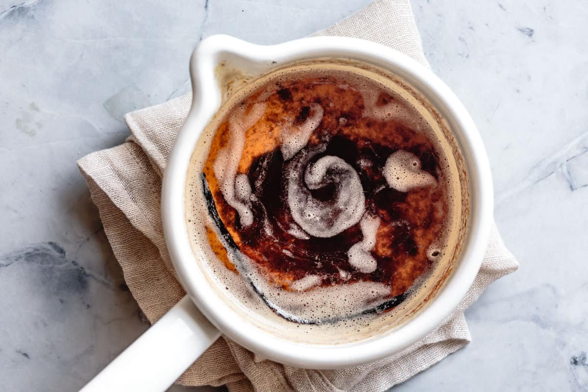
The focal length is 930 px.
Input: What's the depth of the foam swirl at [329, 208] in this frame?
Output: Looks like 42.6 centimeters.
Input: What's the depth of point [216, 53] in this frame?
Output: Looks like 35.0 centimeters.
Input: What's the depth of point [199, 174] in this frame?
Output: Looks like 40.0 centimeters.
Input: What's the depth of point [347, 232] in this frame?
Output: Looks like 42.1 centimeters.
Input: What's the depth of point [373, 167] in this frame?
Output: Looks like 42.0 centimeters.
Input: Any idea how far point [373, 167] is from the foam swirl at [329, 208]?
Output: approx 2.8 centimeters
